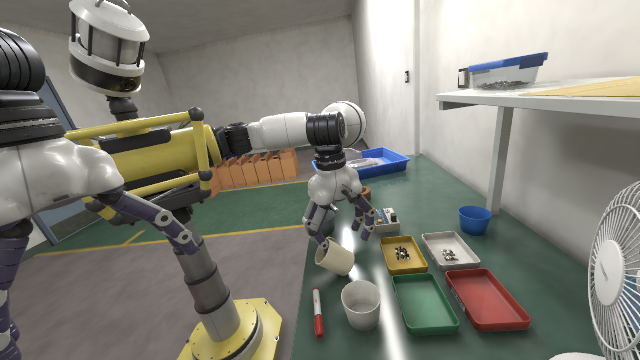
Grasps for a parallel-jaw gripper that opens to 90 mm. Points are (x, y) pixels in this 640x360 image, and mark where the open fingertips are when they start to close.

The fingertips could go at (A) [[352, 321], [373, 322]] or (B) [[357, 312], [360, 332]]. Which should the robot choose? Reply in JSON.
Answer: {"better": "B", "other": "too_narrow"}

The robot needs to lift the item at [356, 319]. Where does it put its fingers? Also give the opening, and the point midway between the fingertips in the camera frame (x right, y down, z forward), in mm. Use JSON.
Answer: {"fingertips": [[346, 322], [382, 315]], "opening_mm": 82, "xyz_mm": [99, 312, 504]}

